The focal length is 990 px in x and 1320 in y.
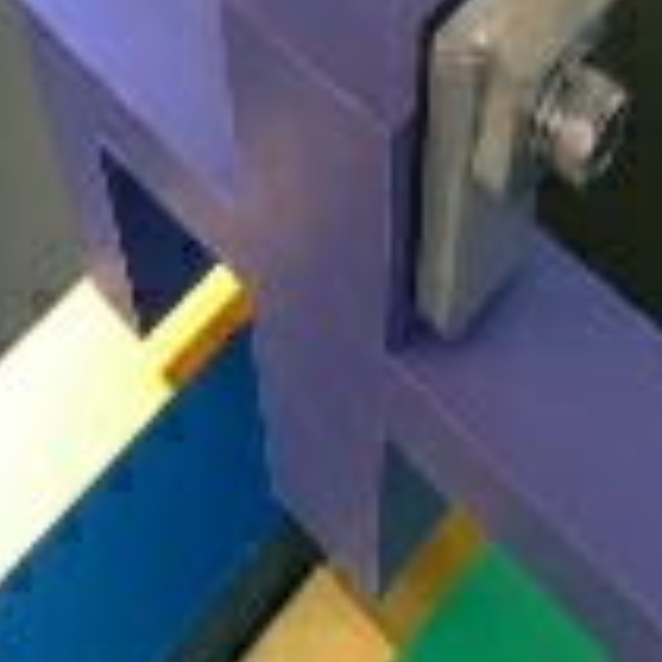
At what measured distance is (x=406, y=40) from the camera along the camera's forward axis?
0.434 feet

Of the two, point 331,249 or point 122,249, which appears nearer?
point 331,249

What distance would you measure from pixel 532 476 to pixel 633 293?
0.211m

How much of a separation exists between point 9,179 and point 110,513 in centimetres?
19.1

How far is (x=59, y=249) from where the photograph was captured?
0.363 metres

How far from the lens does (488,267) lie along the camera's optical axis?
0.145 metres

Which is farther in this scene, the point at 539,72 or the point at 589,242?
the point at 589,242

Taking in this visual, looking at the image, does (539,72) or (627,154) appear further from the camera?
(627,154)

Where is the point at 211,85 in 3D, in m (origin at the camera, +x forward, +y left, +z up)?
(0.180, 0.022, 0.033)

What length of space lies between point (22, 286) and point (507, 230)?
254mm

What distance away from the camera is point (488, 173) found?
125 mm

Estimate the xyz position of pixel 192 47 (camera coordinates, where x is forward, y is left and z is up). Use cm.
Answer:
(18.4, 2.6, 3.9)

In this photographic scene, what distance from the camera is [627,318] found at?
0.155 metres

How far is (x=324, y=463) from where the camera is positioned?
0.628 feet

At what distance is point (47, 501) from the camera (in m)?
0.255

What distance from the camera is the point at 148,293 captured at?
0.236m

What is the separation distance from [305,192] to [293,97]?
0.043 feet

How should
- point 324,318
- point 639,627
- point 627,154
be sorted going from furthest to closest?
point 627,154, point 324,318, point 639,627

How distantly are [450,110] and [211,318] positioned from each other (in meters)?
0.168

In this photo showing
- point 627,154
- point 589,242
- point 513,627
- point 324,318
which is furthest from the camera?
point 589,242

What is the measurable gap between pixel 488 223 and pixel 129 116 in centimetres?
7.4

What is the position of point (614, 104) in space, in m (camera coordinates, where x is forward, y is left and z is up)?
(0.116, -0.033, 0.020)

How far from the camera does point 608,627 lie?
0.143 meters
